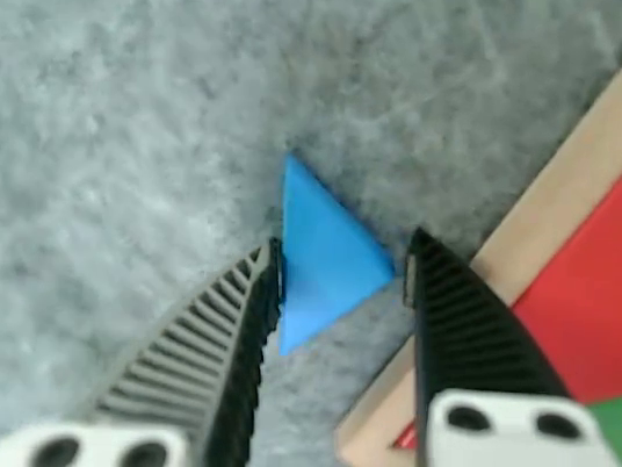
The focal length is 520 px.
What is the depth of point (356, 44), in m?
0.103
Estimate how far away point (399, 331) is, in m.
0.130
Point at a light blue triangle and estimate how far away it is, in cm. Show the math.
Position in the image: (323, 258)
Opposite edges: (283, 254), (390, 256)
Apparent size = √((390 - 283)² + (256 - 254)²) = 107 px
True size ≈ 2.3 cm
Distance from the camera = focal length × true size / apparent size = 520 × 2.3 / 107 = 11.2 cm
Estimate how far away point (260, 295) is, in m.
0.105
